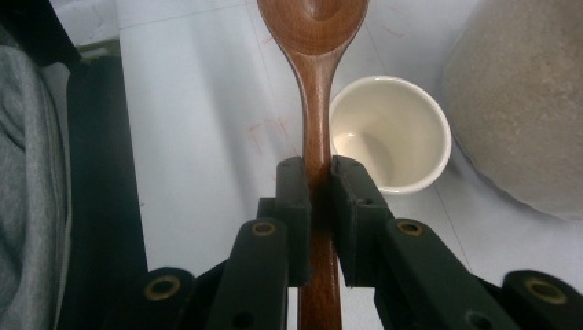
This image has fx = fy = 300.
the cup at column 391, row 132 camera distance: 19.0 cm.
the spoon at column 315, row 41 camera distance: 9.2 cm.
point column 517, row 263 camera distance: 19.7 cm.
